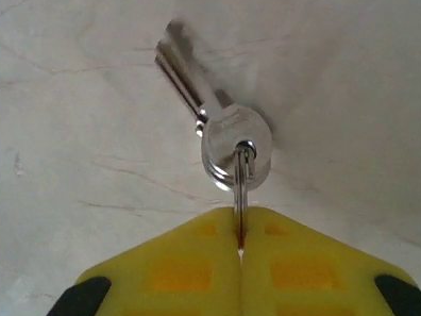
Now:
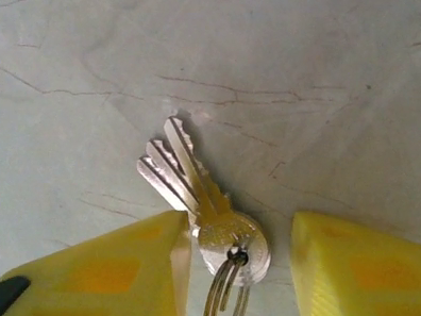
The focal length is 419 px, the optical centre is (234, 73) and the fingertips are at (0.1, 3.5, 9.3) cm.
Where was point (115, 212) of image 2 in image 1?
[119, 170]
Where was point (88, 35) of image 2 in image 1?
[77, 21]
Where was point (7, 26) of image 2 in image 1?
[21, 21]
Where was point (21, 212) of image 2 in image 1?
[52, 178]
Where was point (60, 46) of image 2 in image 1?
[59, 33]
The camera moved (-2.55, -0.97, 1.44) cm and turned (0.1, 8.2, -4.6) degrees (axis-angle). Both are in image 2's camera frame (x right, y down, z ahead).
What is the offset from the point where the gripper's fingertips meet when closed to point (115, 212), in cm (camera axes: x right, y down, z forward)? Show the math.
Same point in image 1: (119, 170)
Lens distortion: small
Corrected for the turn = (119, 170) rotated by (-0.1, -8.2, 4.6) degrees = (43, 163)
Parallax in x = 43 - 115 = -72 px
Pixels from centre = 43 - 234 = -191 px
Depth = (focal length * move right - pixels from centre * move ahead) / parallax = (419 * (-2.55) - (-191) * 1.44) / (-72) = (-1068.45 - (-275.04)) / (-72) = -793.41 / (-72) = 11.0 cm
Right of the camera = (x - centre x) * depth / focal length = (115 - 234) * 11.0 / 419 = -3.1 cm
Down from the camera = (y - centre y) * depth / focal length = (212 - 73) * 11.0 / 419 = 3.6 cm
Offset = (right, down, depth) - fingertips = (-3.1, 3.6, 11.0) - (0.1, 3.5, 9.3) = (-3.2, 0.1, 1.7) cm
Between the fingers? maybe
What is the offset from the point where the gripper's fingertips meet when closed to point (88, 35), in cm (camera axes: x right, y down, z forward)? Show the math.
Same point in image 1: (77, 21)
Lens distortion: small
Corrected for the turn = (77, 21) rotated by (-0.1, -8.2, 4.6) degrees = (9, 3)
Parallax in x = 9 - 88 = -79 px
Pixels from centre = 9 - 234 = -225 px
Depth = (focal length * move right - pixels from centre * move ahead) / parallax = (419 * (-2.55) - (-225) * 1.44) / (-79) = (-1068.45 - (-324)) / (-79) = -744.45 / (-79) = 9.4 cm
Right of the camera = (x - centre x) * depth / focal length = (88 - 234) * 9.4 / 419 = -3.3 cm
Down from the camera = (y - centre y) * depth / focal length = (35 - 73) * 9.4 / 419 = -0.9 cm
Offset = (right, down, depth) - fingertips = (-3.3, -0.9, 9.4) - (0.1, 3.5, 9.3) = (-3.4, -4.4, 0.1) cm
Between the fingers? no
